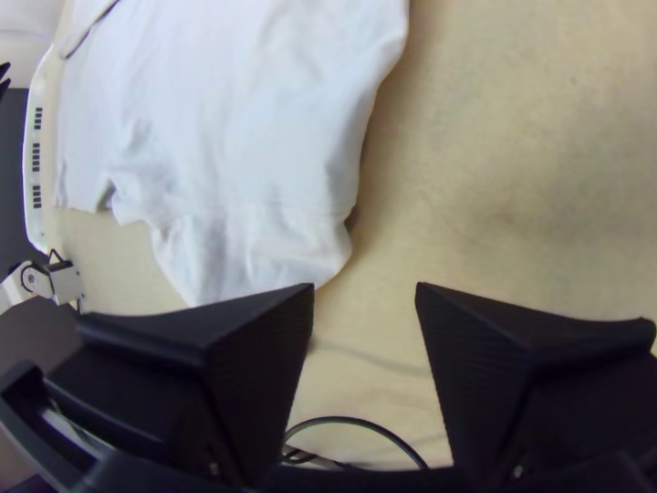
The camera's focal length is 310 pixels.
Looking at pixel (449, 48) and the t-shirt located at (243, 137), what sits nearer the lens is pixel (449, 48).
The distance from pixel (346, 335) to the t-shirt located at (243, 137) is 0.14 m.
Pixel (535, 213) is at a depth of 0.13 m.
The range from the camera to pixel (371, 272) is 0.17 m.
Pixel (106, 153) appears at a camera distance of 0.29 m.
